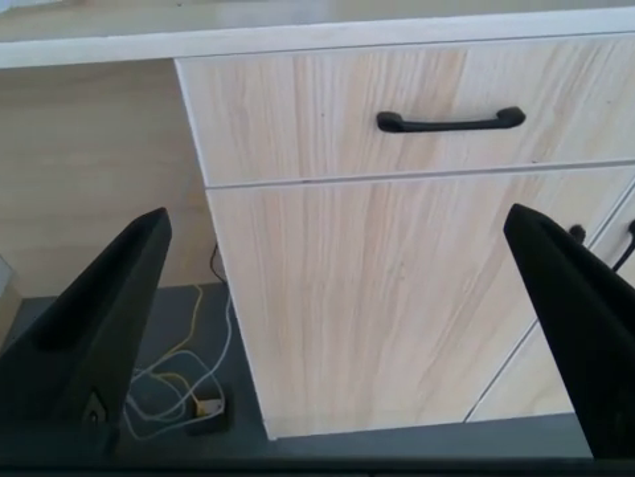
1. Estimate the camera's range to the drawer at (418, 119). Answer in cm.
Looking through the camera, the drawer at (418, 119) is about 36.4 cm away.
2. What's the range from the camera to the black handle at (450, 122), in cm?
The range from the camera to the black handle at (450, 122) is 37.0 cm.
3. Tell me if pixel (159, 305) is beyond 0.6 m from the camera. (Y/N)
Y
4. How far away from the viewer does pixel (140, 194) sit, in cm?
The z-distance from the camera to pixel (140, 194) is 106.2 cm.
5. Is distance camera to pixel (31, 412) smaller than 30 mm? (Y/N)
N
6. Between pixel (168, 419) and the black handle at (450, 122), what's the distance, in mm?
The actual distance between pixel (168, 419) and the black handle at (450, 122) is close to 1062 mm.
